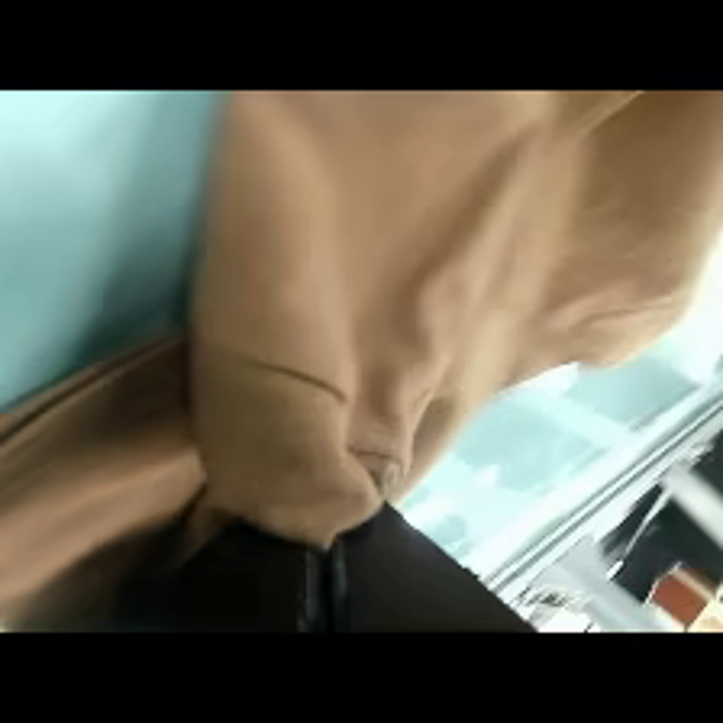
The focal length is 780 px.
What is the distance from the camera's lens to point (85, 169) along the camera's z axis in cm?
11.6
